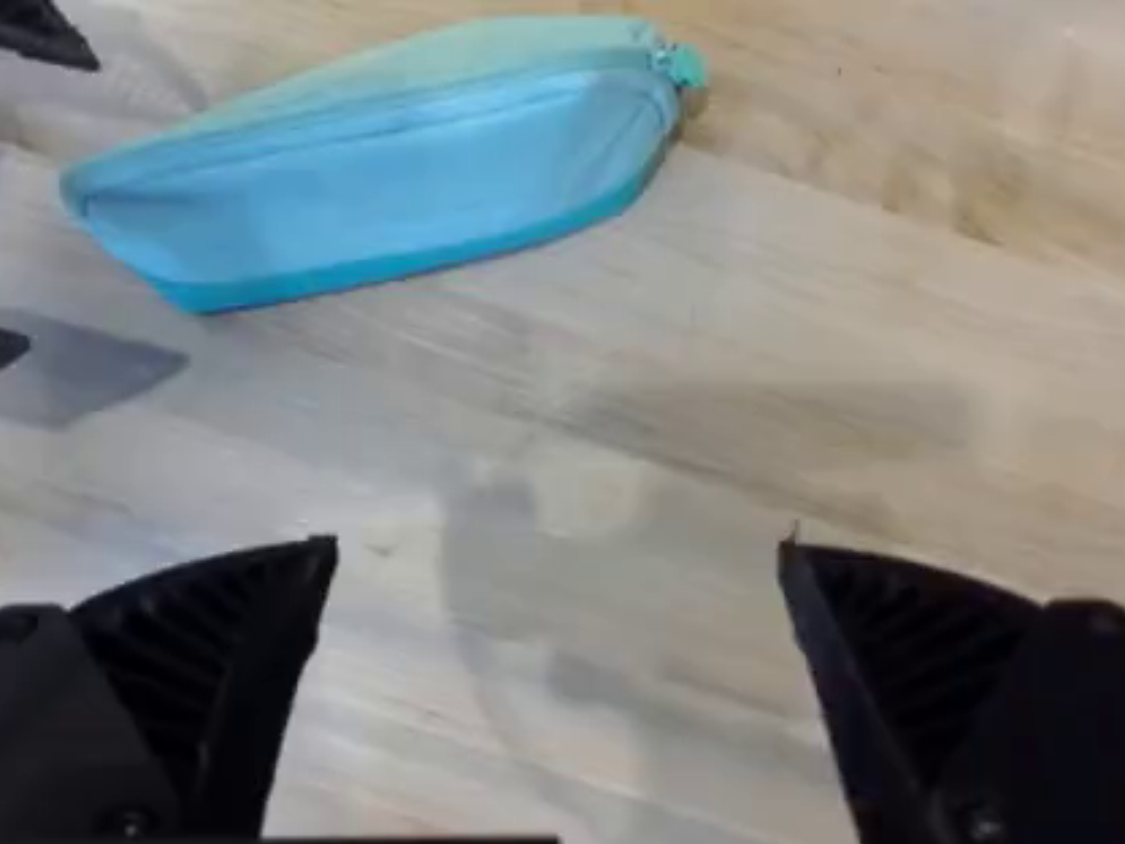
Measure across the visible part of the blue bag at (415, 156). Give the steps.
Real size ~ 24.1 cm
Opposite edges: (101, 242), (701, 78)
Size in the image = sqrt((701 - 101)**2 + (242 - 78)**2) = 622 px
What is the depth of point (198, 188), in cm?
35.9
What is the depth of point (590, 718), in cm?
44.4
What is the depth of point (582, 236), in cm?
43.6
